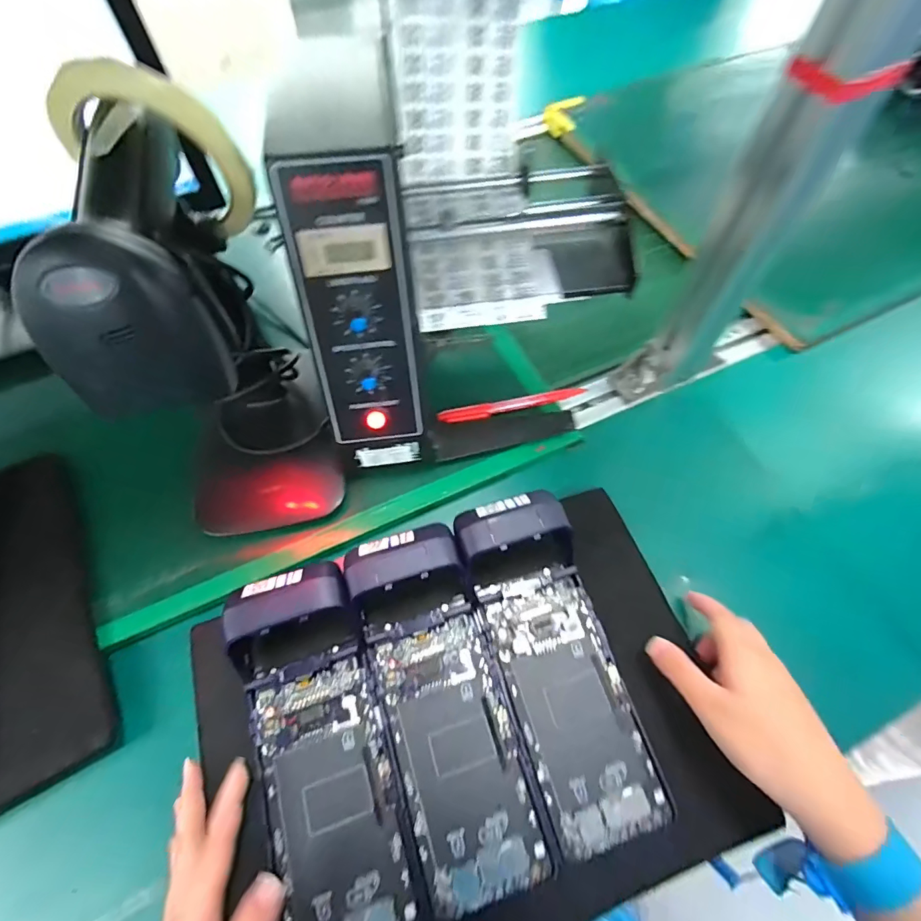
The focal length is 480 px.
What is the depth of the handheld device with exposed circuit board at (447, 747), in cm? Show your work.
Opposite edges: (399, 532), (500, 900)
Physical size: about 25.0 cm
Size in pixels = sqrt((500 - 399)^2 + (900 - 532)^2) = 382 px
Depth = focal length * physical size / size in pixels = 480 * 25.0 / 382 = 31.4 cm
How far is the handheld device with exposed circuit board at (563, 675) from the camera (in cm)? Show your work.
Opposite edges: (506, 500), (621, 844)
Physical size: about 24.6 cm
Size in pixels = sqrt((621 - 506)^2 + (844 - 500)^2) = 363 px
Depth = focal length * physical size / size in pixels = 480 * 24.6 / 363 = 32.5 cm
